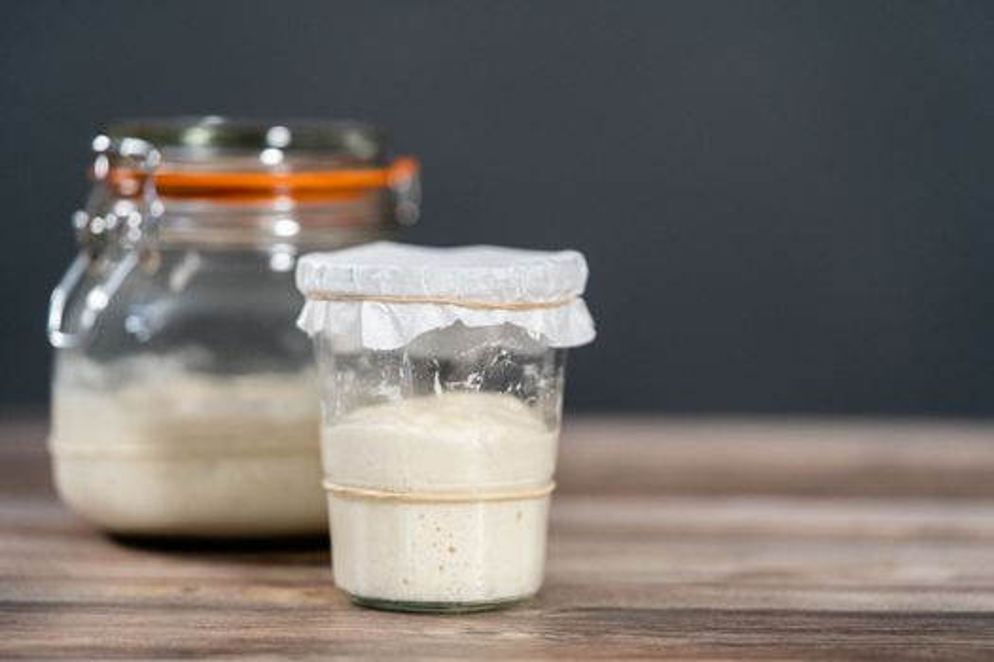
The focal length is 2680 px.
* **larger of pair the metal clamp and the orange rubber gasket:** the orange rubber gasket
* **the white fabric cover / the glass jar at [205, 322] larger:** the glass jar
* **the metal clamp width (real):** 3.2 cm
* **real length of the jar rim at [256, 142]:** 10.0 cm
